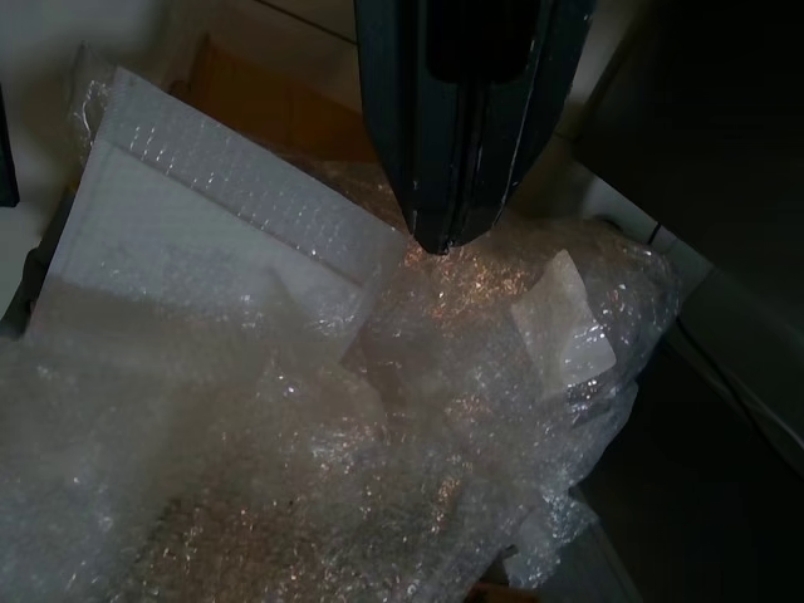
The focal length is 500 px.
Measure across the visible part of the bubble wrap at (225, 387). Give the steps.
True span ≈ 47.5 cm
Edge pixels: (32, 325), (574, 499)
Span in pixels = √((574 − 32)² + (499 − 325)²) = 569 px
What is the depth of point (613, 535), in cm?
54.0
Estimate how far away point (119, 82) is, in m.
0.28
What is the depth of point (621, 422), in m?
0.56
